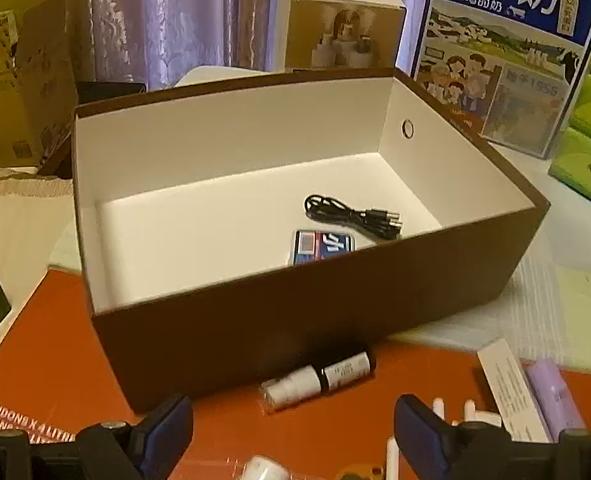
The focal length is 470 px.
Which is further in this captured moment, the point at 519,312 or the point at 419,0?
the point at 419,0

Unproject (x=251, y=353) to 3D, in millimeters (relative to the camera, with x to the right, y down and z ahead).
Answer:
(-29, 74, 305)

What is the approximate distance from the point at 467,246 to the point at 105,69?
170.6 cm

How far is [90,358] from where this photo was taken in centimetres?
34.0

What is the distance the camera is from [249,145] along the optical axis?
491mm

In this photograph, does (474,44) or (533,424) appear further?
(474,44)

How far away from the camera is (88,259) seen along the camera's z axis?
0.962 feet

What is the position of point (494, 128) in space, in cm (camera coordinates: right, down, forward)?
(27.8, -16.1, 61.4)

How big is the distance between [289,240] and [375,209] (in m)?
0.09

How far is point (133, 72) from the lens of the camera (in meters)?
1.65

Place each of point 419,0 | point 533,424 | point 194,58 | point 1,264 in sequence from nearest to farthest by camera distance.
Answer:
point 533,424, point 1,264, point 419,0, point 194,58

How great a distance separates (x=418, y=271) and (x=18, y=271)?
28.46 inches

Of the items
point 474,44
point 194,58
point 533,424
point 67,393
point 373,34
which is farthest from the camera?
point 194,58

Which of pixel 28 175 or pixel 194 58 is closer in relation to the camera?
pixel 28 175

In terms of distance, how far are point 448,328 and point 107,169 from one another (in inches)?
13.91

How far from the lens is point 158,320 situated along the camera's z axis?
0.25 meters

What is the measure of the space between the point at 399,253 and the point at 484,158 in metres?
0.17

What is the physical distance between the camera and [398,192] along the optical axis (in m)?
0.52

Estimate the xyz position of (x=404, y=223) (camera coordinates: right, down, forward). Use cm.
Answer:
(11.2, -1.8, 48.1)

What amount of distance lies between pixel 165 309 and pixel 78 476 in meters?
0.16

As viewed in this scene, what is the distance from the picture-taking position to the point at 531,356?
37.2 centimetres

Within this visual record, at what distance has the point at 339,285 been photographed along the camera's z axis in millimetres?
289

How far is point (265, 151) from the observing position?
0.51 metres
